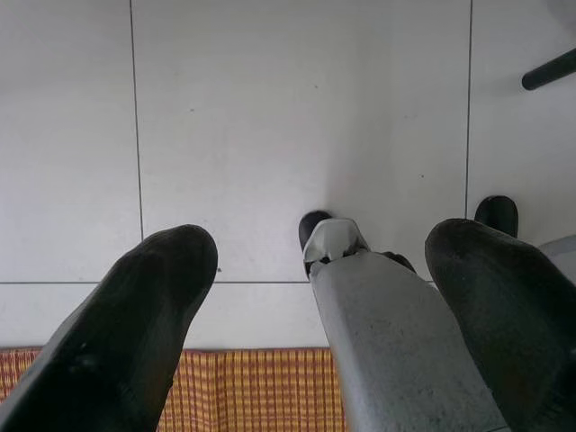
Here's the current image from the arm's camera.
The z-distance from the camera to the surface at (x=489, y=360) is 8 cm.
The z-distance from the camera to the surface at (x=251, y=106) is 62 cm.
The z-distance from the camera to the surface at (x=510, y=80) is 60 cm.
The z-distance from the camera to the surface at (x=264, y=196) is 63 cm.
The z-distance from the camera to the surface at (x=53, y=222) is 65 cm.
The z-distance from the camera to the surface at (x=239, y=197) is 63 cm.
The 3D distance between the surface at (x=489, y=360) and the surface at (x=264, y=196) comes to 57 cm.
